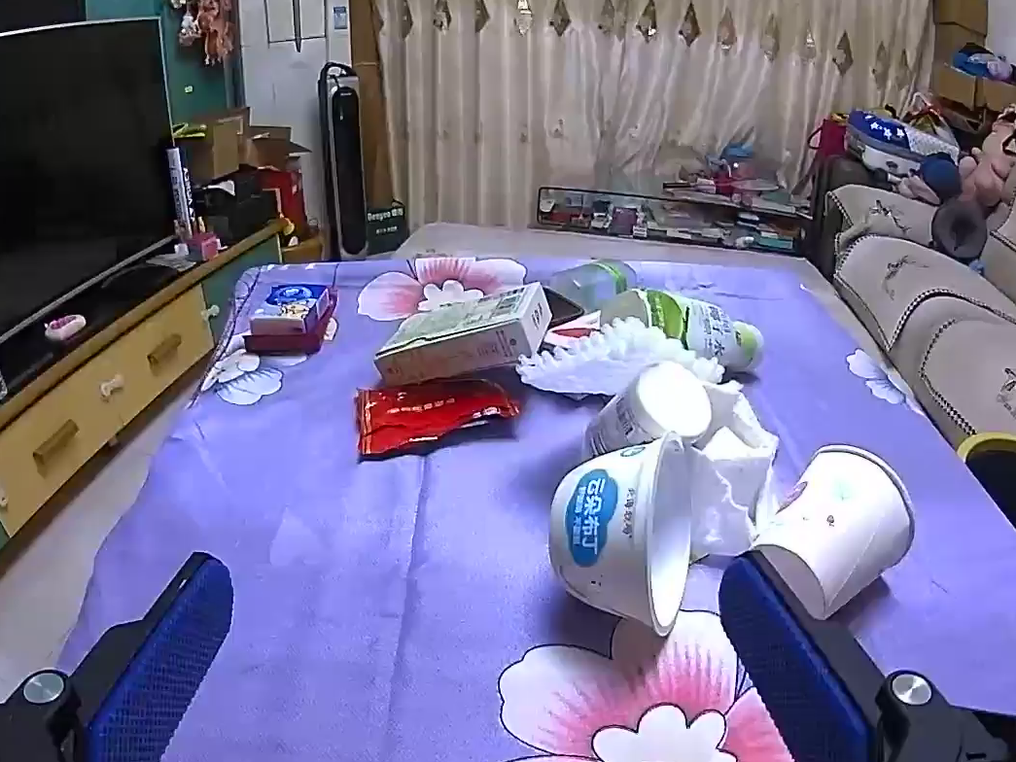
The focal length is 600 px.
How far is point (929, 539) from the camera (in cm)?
29.4
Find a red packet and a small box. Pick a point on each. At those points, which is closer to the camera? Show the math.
Red packet: pixel (435, 416), depth ≈ 40.6 cm
Small box: pixel (294, 317), depth ≈ 50.0 cm
Compare the depths: 40.6 < 50.0
Closer: red packet
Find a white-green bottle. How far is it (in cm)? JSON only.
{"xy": [697, 327], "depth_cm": 40.1}
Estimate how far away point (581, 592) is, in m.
0.252
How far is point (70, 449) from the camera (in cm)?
130.6
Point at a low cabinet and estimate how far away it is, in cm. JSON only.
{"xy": [85, 419], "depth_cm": 135.3}
